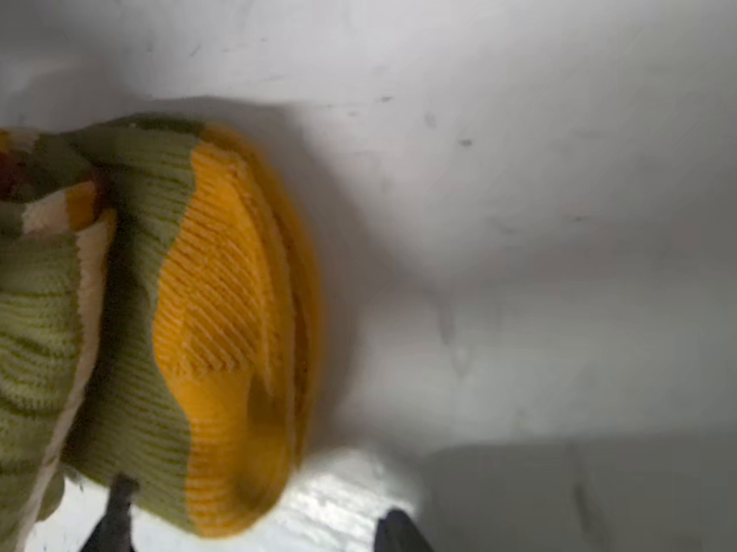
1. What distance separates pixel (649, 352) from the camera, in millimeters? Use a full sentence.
Pixel (649, 352) appears at a camera distance of 88mm.
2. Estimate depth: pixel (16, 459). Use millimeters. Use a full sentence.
In camera coordinates, pixel (16, 459) has a depth of 109mm.
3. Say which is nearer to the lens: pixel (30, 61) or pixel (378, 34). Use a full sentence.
For pixel (30, 61) versus pixel (378, 34), closer to the camera is pixel (378, 34).
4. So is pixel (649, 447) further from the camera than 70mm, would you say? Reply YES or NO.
YES.
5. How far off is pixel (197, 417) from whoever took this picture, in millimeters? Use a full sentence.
The camera is separated from pixel (197, 417) by 111mm.
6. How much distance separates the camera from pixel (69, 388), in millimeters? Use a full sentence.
Pixel (69, 388) sits 111mm from the camera.
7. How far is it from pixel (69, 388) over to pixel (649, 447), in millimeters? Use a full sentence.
Taking depth into account, pixel (69, 388) and pixel (649, 447) are 99mm apart.
